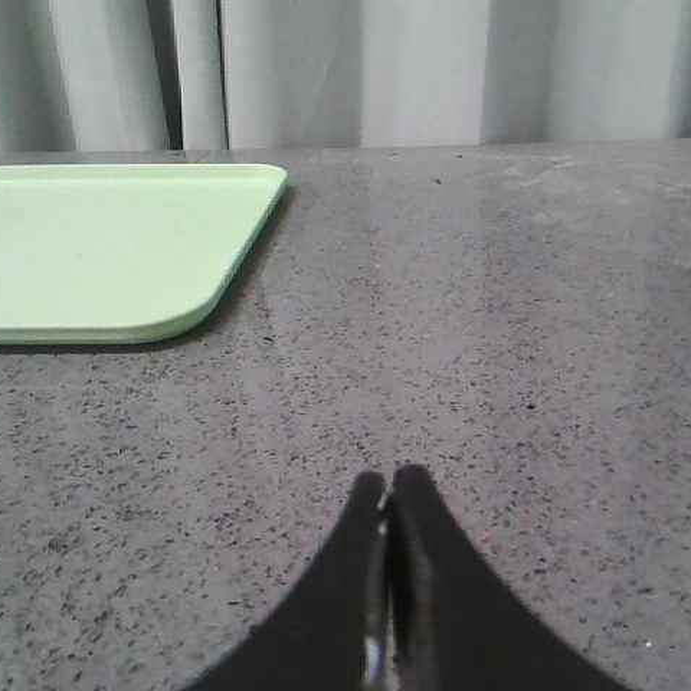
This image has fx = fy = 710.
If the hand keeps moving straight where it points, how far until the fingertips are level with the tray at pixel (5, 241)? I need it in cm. 32.7
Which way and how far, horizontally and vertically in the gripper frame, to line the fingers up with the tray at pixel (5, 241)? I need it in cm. left 23.9; down 3.2
